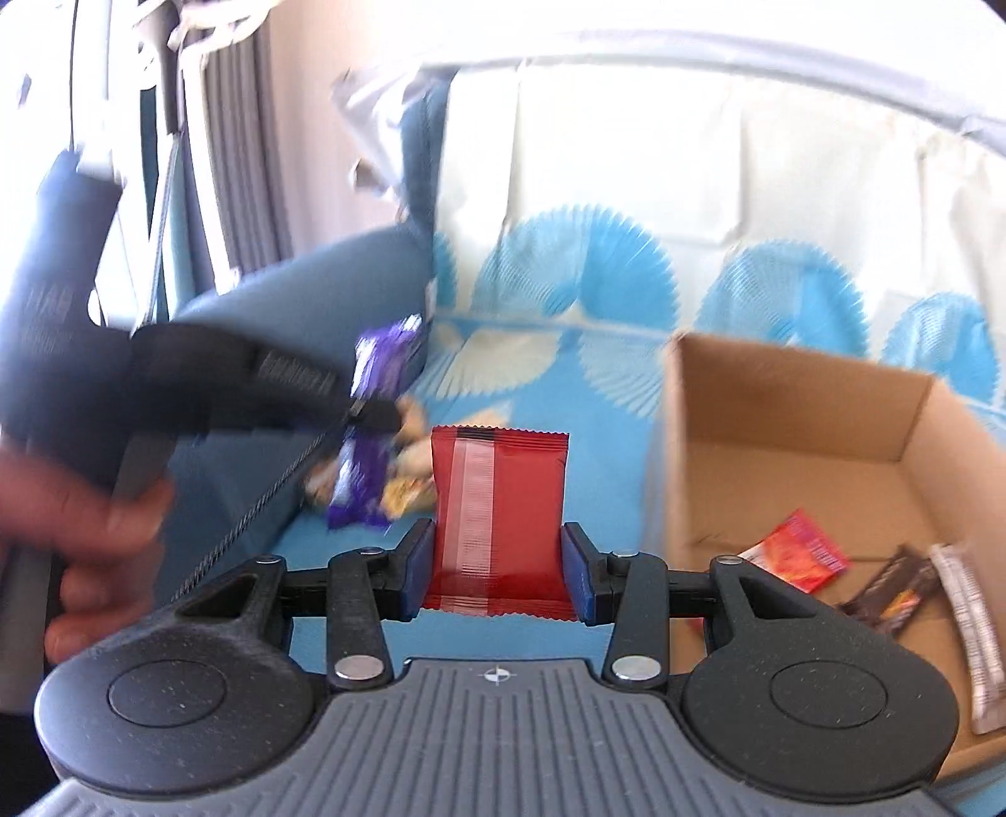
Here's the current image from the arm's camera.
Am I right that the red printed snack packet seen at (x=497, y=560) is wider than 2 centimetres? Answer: Yes.
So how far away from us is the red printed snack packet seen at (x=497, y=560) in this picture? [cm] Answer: 12.6
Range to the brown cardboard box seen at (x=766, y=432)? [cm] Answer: 39.1
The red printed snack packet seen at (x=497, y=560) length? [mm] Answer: 55
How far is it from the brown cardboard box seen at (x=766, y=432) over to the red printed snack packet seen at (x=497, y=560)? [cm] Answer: 36.7
